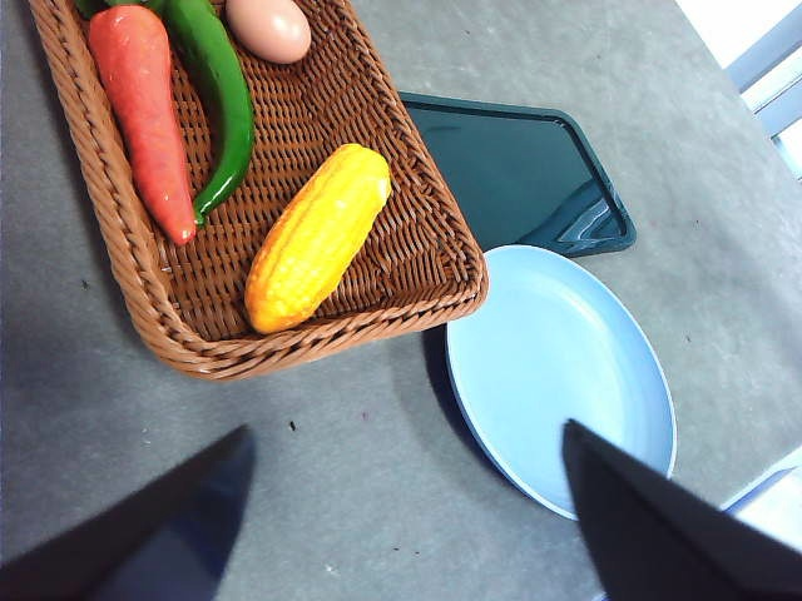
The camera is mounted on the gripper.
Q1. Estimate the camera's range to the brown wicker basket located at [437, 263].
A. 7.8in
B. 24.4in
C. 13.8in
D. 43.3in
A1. C. 13.8in

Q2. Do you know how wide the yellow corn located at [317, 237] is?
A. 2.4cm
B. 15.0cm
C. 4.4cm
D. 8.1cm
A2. C. 4.4cm

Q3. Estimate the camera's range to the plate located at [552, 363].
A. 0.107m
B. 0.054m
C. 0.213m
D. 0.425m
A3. D. 0.425m

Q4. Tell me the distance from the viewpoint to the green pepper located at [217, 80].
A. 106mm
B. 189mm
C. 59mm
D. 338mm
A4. D. 338mm

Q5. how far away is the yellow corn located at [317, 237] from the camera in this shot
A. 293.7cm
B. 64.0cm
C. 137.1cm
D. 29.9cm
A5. D. 29.9cm

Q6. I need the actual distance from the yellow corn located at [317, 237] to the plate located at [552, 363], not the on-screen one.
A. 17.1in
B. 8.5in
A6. B. 8.5in

